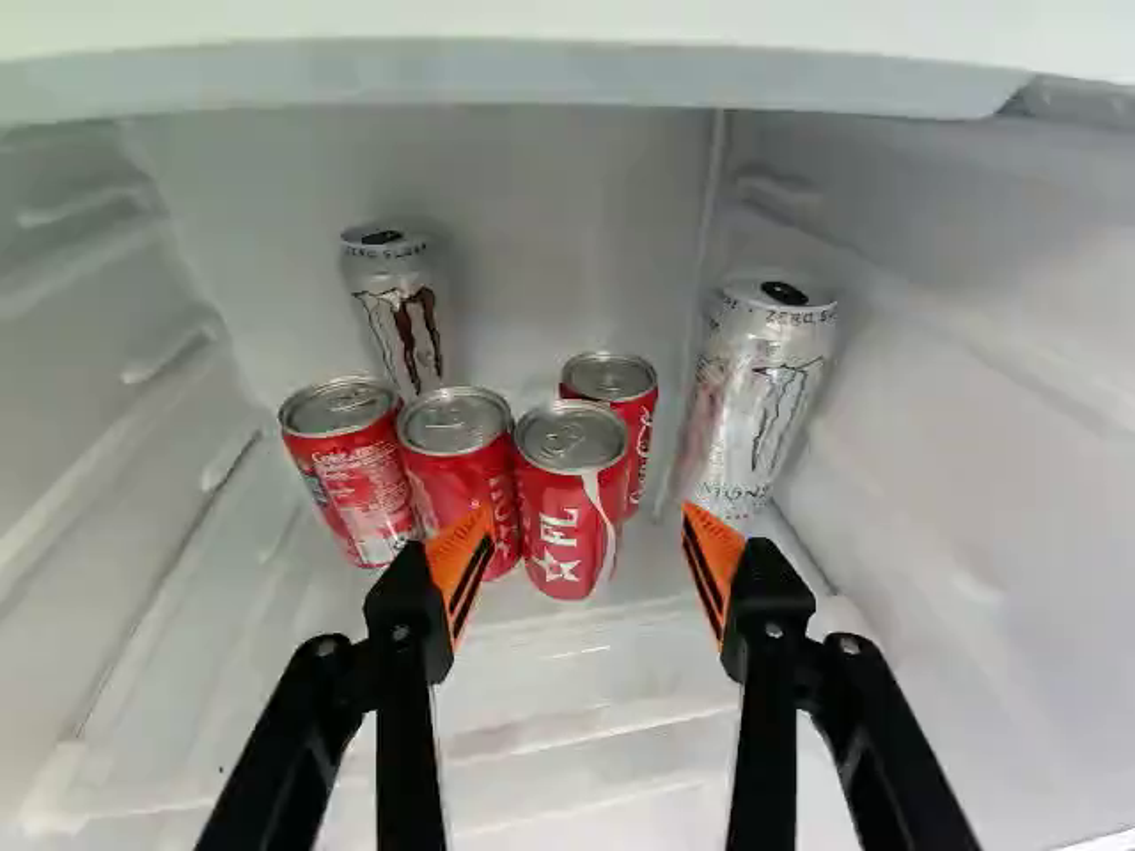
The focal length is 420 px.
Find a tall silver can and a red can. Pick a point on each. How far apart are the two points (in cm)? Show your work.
Tall silver can: at (767, 323), depth: about 19.3 cm
Red can: at (573, 468), depth: about 18.5 cm
Difference in the image plane: about 11.0 cm
Depth difference = 19.3 - 18.5 = 0.8 cm
Distance = sqrt(difference in the image plane^2 + depth difference^2) = sqrt(11.0^2 + 0.8^2) = 11.0 cm
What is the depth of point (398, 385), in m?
0.290
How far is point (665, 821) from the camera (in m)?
0.295
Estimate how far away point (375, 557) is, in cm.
23.9
